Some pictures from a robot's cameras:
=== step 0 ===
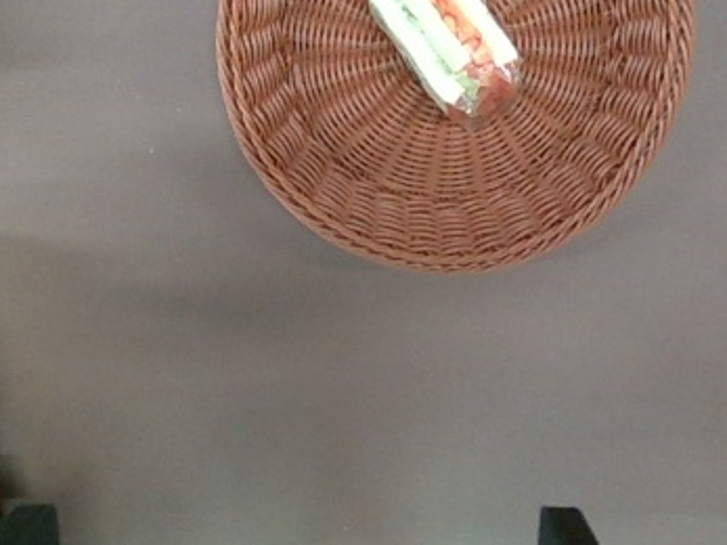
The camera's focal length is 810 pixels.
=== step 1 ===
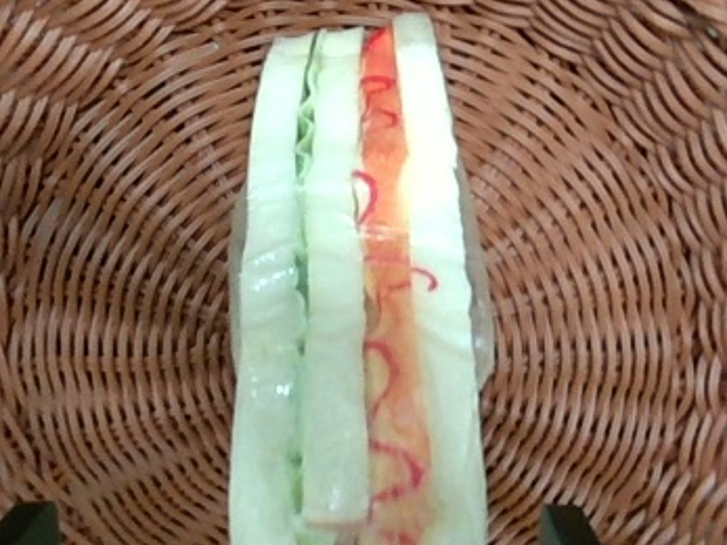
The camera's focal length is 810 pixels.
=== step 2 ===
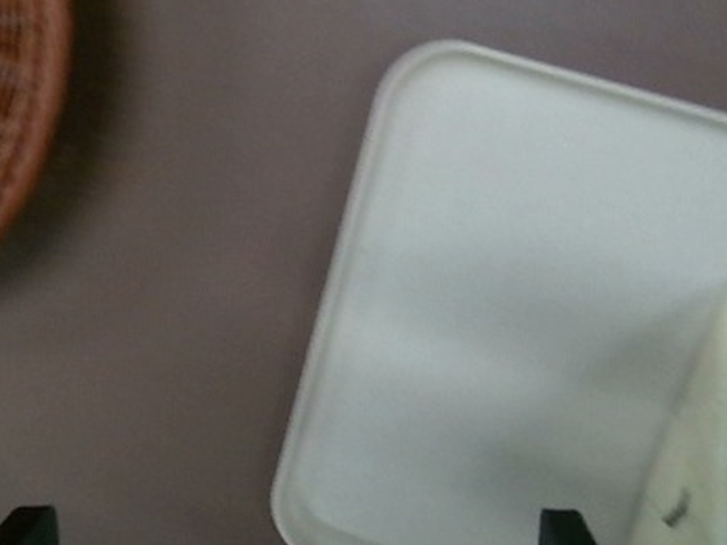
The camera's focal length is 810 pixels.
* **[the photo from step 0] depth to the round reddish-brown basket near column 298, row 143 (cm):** 55.3
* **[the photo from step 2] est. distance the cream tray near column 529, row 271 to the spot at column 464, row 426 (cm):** 8.2
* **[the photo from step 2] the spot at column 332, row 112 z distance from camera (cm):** 37.8
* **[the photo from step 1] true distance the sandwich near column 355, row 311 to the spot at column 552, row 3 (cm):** 11.6
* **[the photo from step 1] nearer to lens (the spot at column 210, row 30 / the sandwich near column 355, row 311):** sandwich near column 355, row 311
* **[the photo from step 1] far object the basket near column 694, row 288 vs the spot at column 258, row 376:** basket near column 694, row 288
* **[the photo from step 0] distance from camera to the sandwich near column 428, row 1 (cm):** 45.0
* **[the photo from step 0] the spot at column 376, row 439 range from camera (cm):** 66.8
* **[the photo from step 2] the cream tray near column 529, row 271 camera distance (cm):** 37.0
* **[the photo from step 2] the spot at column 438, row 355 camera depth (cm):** 38.7
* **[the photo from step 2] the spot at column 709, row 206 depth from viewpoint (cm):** 34.7
